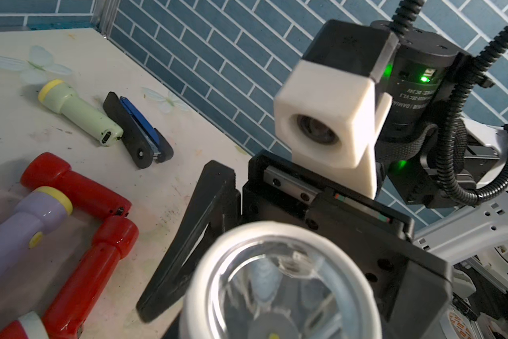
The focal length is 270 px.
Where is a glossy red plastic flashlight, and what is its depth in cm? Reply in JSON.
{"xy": [116, 235], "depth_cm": 31.6}
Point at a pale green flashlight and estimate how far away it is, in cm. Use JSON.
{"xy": [58, 96], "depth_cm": 41.4}
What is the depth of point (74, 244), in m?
0.32
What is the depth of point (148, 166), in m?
0.45
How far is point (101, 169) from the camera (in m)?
0.41
